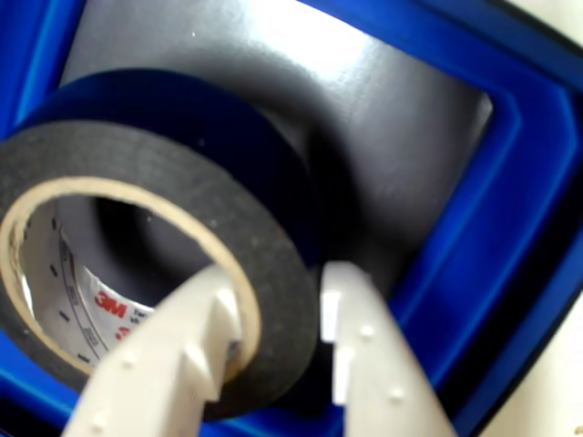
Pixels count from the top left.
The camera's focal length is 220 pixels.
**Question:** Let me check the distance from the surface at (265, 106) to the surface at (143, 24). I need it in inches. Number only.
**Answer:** 3.7

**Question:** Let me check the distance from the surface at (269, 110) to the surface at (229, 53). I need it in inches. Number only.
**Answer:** 1.7

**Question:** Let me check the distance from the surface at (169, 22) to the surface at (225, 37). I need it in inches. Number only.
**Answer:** 1.5

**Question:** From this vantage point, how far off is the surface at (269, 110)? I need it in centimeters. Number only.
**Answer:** 14.8

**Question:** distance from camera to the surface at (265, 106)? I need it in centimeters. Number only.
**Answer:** 14.8

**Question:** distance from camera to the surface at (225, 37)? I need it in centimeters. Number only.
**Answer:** 14.1

